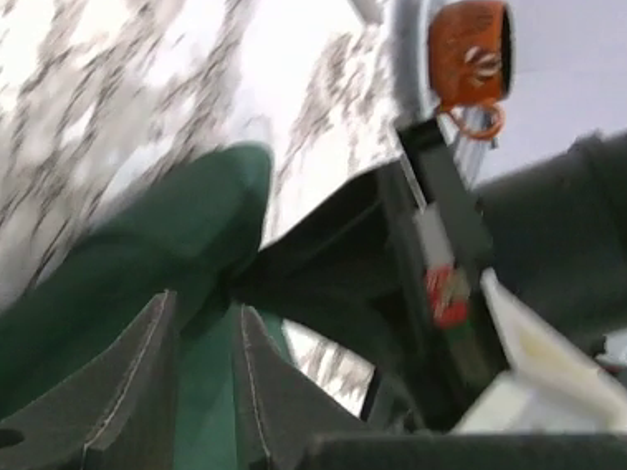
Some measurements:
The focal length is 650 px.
**depth from camera for the surface at (118, 262)
A: 0.20 meters B: 0.13 meters**
A

**Range to the surface at (621, 285)?
A: 0.37 meters B: 0.19 meters**
B

**Depth of the surface at (141, 328) from the viewer?
A: 0.01 meters B: 0.03 meters C: 0.06 meters D: 0.12 meters**
D

**Measured from the camera, is the surface at (38, 388) farther than the surface at (387, 265)?
A: Yes B: No**
B

**Can you tell how far the surface at (0, 351) is from the camera?
A: 0.06 meters B: 0.16 meters C: 0.10 meters D: 0.27 meters**
B

